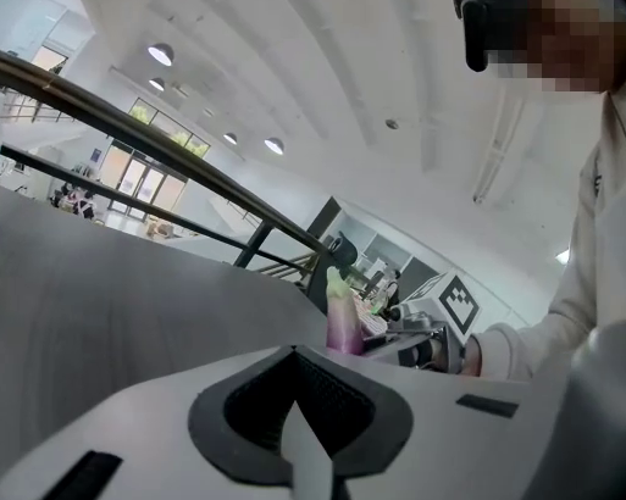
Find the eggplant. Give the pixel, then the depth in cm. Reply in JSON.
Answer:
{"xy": [343, 317], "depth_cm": 18.9}

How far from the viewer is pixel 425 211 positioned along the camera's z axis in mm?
3553

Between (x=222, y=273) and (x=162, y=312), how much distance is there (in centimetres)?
30.5

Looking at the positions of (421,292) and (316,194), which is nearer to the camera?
(421,292)

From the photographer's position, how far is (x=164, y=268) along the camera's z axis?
362mm

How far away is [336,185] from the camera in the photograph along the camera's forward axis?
15.441 ft

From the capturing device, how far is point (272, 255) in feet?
3.516

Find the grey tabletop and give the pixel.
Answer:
(90,299)

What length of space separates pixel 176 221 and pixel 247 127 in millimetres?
7789

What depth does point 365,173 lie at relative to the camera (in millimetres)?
4403

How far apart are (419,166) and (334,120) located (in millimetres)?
2405

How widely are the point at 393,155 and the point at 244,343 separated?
5057mm

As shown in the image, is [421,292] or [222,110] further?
[222,110]

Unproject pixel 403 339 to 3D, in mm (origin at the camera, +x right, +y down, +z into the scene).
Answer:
(102, 99, 184)

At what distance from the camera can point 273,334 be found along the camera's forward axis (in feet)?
1.499

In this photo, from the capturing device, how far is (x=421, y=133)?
115.69 inches

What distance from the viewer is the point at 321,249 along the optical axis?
128.4 cm

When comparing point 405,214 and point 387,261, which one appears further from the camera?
point 387,261

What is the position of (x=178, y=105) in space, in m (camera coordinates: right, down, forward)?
(-4.871, -5.485, 4.690)
